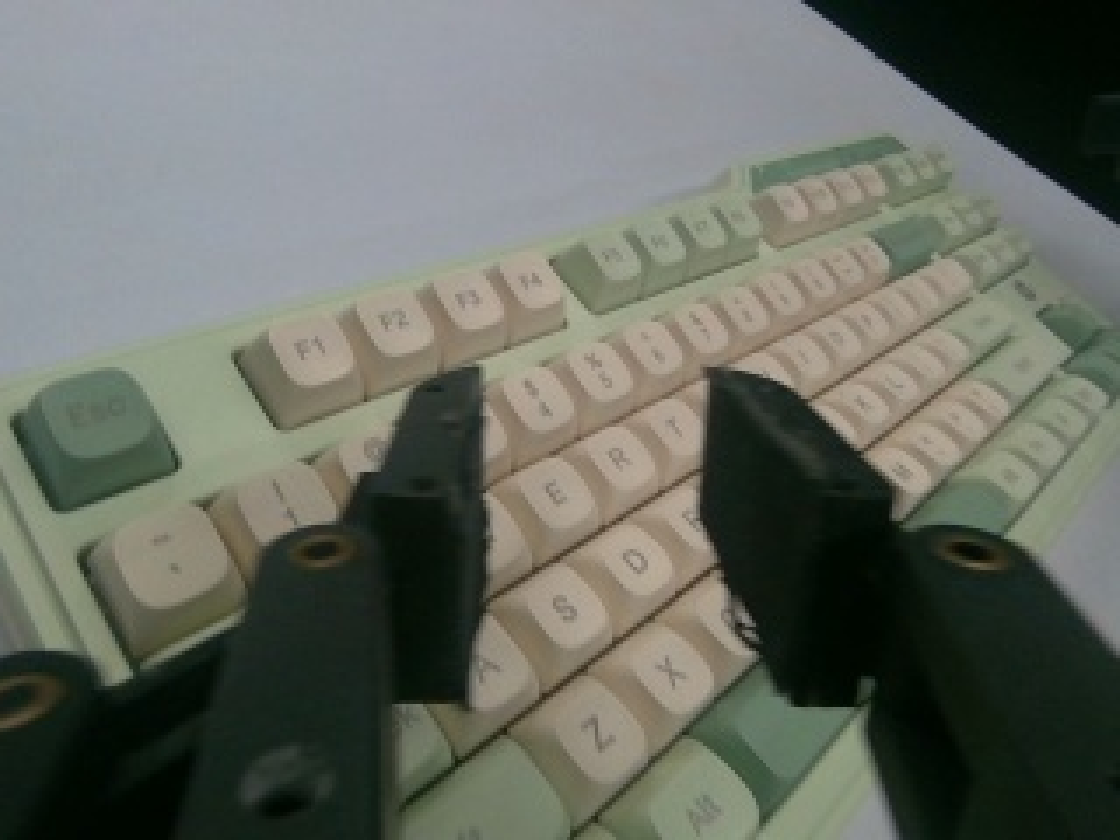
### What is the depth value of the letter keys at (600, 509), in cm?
around 15.1 centimeters

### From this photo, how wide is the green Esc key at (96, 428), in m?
around 0.020 meters

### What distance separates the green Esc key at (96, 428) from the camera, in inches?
around 4.6 inches

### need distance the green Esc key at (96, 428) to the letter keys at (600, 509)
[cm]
around 9.0 centimeters

